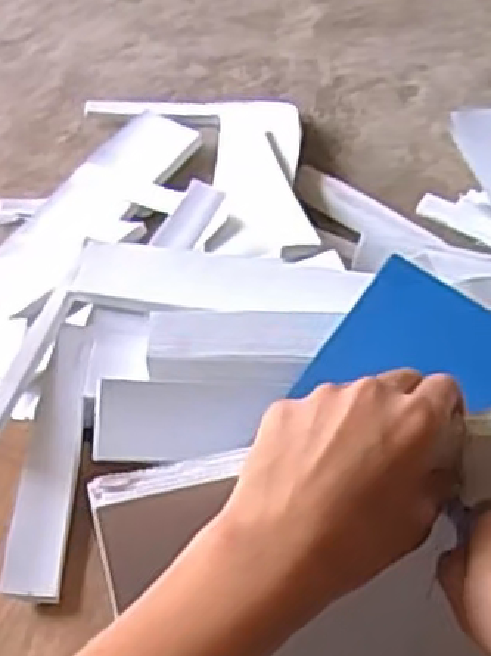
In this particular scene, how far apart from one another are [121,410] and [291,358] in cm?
13.3

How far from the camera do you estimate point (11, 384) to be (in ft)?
2.320

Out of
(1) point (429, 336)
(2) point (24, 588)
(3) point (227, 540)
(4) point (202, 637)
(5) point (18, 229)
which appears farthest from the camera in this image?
(5) point (18, 229)

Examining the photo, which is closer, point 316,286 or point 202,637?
point 202,637

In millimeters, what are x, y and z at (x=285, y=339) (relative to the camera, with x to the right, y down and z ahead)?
(30, 9, 745)

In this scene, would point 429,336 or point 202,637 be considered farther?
point 429,336

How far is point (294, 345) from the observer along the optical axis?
74.5 cm

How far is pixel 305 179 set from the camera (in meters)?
1.009

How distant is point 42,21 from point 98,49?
9.2 centimetres

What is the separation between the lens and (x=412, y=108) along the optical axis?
3.595 feet

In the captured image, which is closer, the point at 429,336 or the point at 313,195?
the point at 429,336

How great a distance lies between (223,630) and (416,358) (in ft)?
1.447

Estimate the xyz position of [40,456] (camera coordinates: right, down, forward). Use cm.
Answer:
(-14.5, 9.1, 69.4)

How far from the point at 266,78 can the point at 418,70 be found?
17.3 cm

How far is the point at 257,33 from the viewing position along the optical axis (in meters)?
1.197

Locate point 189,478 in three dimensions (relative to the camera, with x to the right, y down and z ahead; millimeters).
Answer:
(-22, 59, 384)

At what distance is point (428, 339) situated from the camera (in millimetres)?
709

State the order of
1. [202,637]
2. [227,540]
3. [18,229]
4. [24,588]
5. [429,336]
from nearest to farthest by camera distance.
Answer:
[202,637], [227,540], [24,588], [429,336], [18,229]

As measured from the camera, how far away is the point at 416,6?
1231 millimetres

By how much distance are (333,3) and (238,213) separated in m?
0.425

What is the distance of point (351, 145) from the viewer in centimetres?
106.3

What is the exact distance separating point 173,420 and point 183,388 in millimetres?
25

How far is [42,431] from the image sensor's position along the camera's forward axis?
2.303 feet
